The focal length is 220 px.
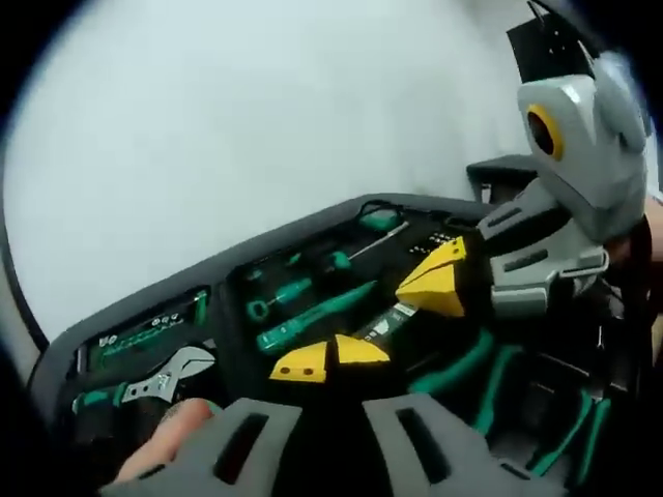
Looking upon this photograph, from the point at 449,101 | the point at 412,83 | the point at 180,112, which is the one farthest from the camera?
the point at 449,101

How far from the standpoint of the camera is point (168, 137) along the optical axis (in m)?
0.30

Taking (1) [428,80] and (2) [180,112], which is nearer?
(2) [180,112]

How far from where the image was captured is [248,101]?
364 mm

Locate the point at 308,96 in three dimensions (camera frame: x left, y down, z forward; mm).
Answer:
(68, -358, 425)

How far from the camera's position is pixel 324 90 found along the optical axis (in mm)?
437

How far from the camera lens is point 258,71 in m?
0.34

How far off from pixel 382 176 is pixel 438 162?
0.997ft

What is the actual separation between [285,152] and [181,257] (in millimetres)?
333

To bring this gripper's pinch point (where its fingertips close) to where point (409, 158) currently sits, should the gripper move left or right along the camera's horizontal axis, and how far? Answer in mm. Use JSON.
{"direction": "right", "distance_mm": 242}

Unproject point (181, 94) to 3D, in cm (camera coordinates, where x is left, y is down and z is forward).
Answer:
(31.8, -31.5, 27.8)

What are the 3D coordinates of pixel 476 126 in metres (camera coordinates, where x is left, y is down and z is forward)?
(-0.673, -0.591, 0.785)

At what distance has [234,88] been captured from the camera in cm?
33.4

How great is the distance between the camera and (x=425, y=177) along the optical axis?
2.372 ft

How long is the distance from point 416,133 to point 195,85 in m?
0.66

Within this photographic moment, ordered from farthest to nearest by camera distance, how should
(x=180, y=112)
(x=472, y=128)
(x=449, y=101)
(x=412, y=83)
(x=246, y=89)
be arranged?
(x=472, y=128) > (x=449, y=101) > (x=412, y=83) > (x=246, y=89) > (x=180, y=112)

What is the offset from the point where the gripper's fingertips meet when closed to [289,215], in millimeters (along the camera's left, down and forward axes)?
(112, -129, 390)

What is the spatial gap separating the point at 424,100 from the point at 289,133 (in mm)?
508

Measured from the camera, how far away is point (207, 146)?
0.36m

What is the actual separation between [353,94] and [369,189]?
27.9 cm

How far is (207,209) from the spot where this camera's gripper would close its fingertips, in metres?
0.41

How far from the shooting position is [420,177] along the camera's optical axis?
0.71 m

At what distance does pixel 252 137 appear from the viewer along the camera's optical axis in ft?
1.32

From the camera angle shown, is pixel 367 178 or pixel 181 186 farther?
pixel 367 178

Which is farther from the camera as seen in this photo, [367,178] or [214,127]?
[367,178]

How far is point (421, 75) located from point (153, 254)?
3.120 ft
